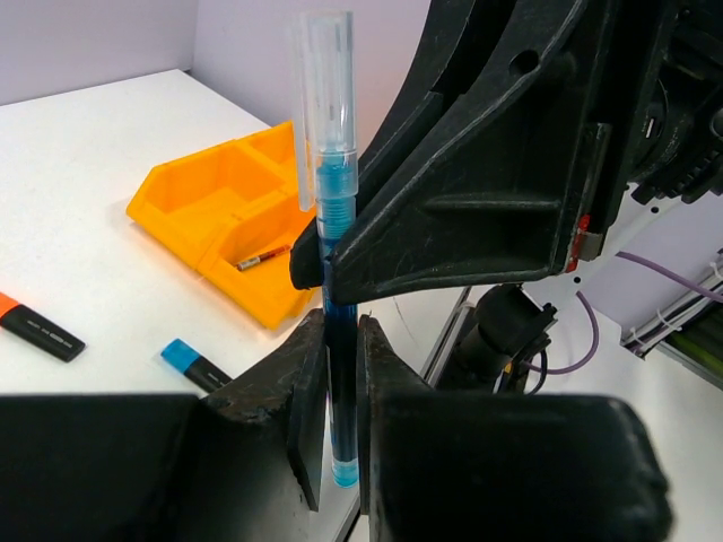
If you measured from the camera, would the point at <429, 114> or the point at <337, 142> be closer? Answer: the point at <337, 142>
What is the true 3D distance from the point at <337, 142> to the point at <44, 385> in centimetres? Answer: 42.3 centimeters
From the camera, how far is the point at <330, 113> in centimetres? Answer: 10.4 centimeters
